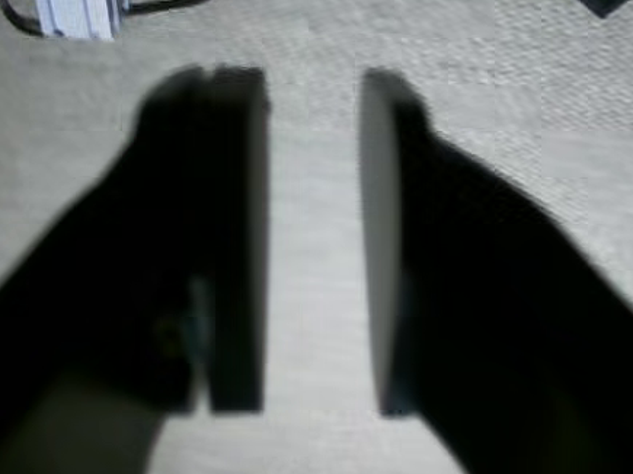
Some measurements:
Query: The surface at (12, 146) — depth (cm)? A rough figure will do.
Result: Roughly 84 centimetres.
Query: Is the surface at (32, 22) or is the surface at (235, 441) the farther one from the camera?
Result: The surface at (235, 441) is further away.
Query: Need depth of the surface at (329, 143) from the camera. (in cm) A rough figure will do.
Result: I'd estimate 79 centimetres.
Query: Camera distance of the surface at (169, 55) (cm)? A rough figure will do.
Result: Close to 74 centimetres.
